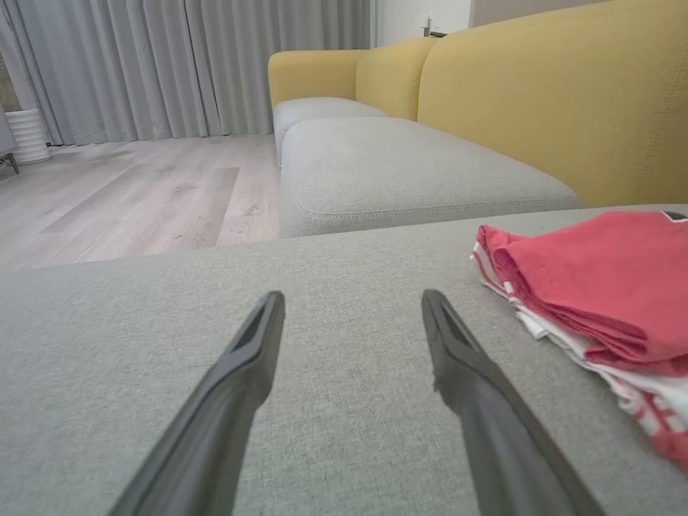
Compute the depth of the spot at pixel <102, 232> in camera coordinates. Answer: 135.6 centimeters
Compute the depth of the spot at pixel <350, 378> in camera coordinates. Answer: 19.2 centimeters
Compute the depth of the yellow backrest at <608, 94> in camera coordinates. Answer: 63.9 centimeters
Compute the depth of the spot at pixel <87, 315> in camera coordinates. Answer: 26.0 centimeters
Compute the depth of the garment at <631, 287> in camera coordinates. Answer: 19.6 centimeters
Compute the depth of the spot at pixel <408, 243> in camera coordinates. Answer: 35.0 centimeters
Tell me the distance from the viewpoint to the wooden floor at <107, 201>. Answer: 171.2 centimeters
